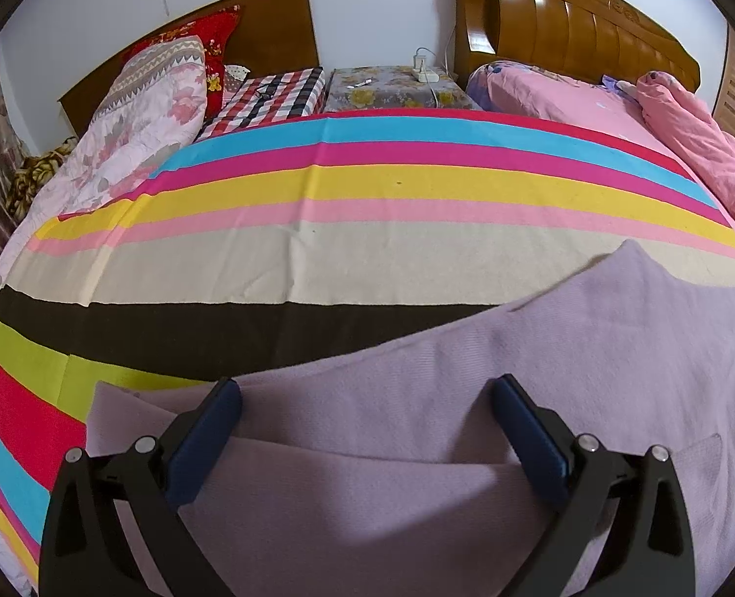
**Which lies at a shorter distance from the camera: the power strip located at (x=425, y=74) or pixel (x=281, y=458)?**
pixel (x=281, y=458)

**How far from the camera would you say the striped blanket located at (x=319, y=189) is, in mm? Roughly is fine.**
roughly 202 mm

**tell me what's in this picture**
a gripper's two fingers are over a plain light purple cloth lying on a colorful striped sheet, with headboards and bedding in the background.

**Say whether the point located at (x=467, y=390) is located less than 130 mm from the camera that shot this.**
yep

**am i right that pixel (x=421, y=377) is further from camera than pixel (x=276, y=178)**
nope

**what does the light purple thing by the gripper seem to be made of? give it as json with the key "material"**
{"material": "fabric"}

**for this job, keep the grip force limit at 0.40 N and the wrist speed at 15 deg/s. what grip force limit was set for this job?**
the grip force limit is 0.40 N.

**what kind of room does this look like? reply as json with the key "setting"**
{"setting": "bedroom"}

